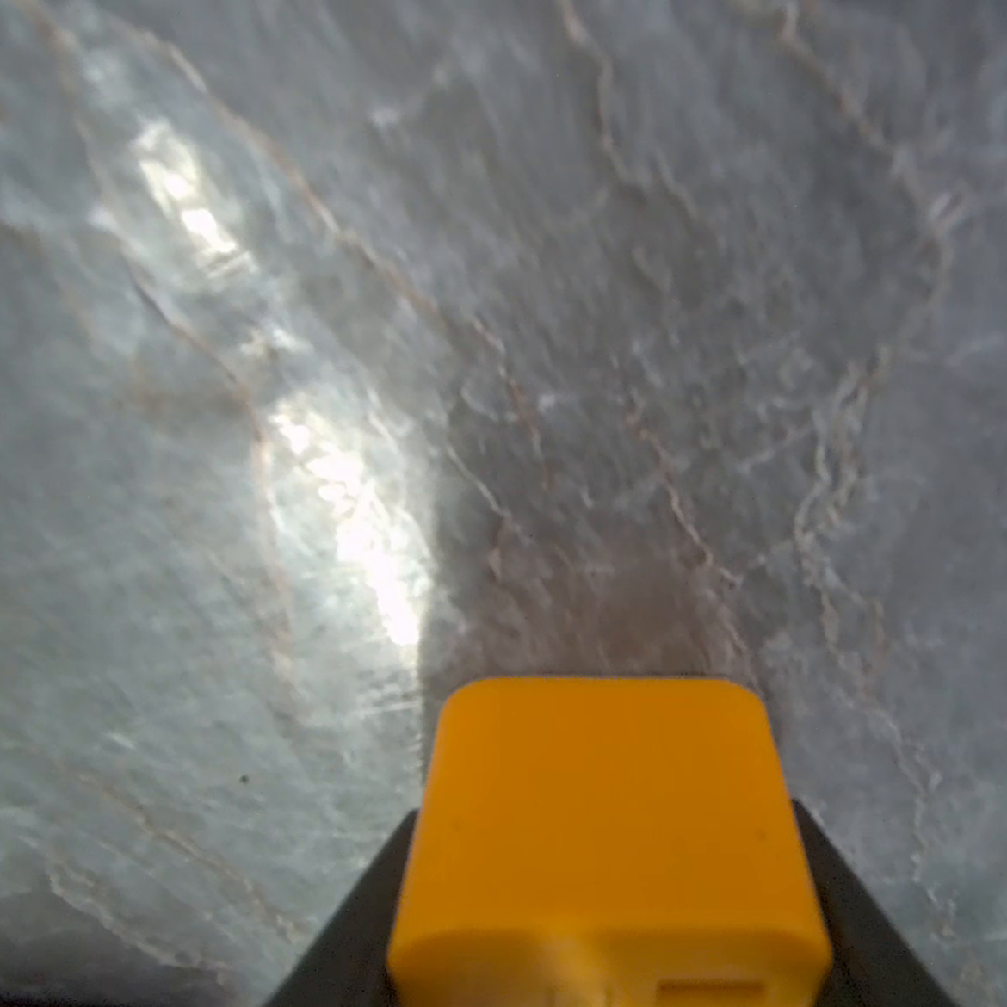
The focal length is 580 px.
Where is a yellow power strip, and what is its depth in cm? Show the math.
Position in the image: (604, 785)
Opposite edges: (409, 855), (805, 855)
Span in pixels = 805 - 409 = 396 px
True span ≈ 4.6 cm
Distance from the camera = focal length * true span / span in pixels = 580 * 4.6 / 396 = 6.7 cm
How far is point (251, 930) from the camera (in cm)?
11.8
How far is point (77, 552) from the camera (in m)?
0.07
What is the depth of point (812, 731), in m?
0.09
